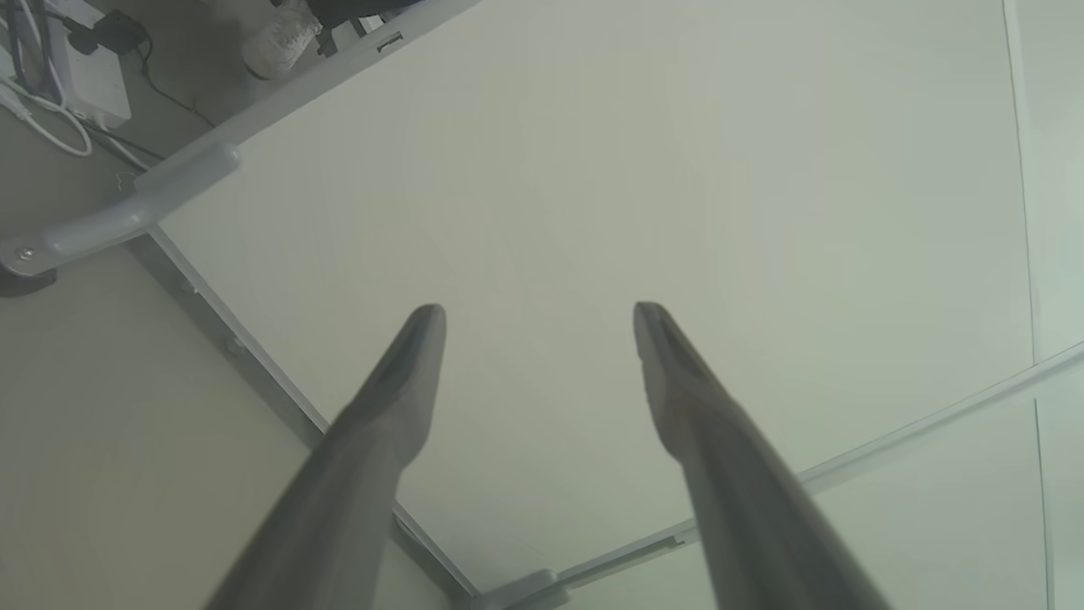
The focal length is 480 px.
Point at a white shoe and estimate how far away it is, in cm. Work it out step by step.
Position in the image: (273, 50)
Edge pixels: (252, 72), (310, 12)
Span in the image = √((310 − 252)² + (72 − 12)²) = 83 px
Actual span ≈ 21.6 cm
Depth = focal length × actual span ÷ span in the image = 480 × 21.6 ÷ 83 = 124.9 cm
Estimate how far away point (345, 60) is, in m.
0.553
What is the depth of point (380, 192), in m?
0.619
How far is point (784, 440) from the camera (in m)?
0.804
